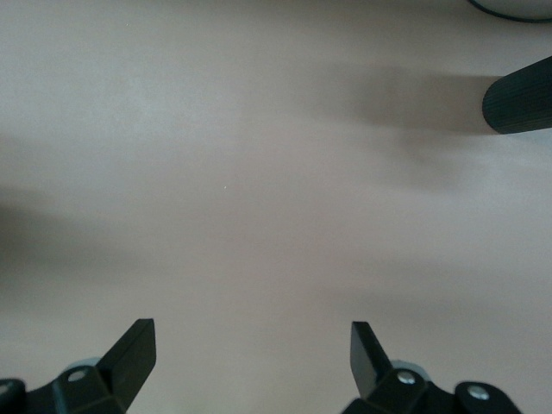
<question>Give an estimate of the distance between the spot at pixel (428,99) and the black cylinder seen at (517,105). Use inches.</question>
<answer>5.4 inches</answer>
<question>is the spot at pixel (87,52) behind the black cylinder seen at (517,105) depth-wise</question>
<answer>yep</answer>
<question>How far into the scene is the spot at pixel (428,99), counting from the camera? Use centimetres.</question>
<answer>55.6 centimetres</answer>
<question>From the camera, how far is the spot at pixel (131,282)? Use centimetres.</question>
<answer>61.8 centimetres</answer>
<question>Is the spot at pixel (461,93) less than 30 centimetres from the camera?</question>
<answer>nope</answer>
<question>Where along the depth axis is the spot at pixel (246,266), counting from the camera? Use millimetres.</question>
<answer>605 millimetres</answer>
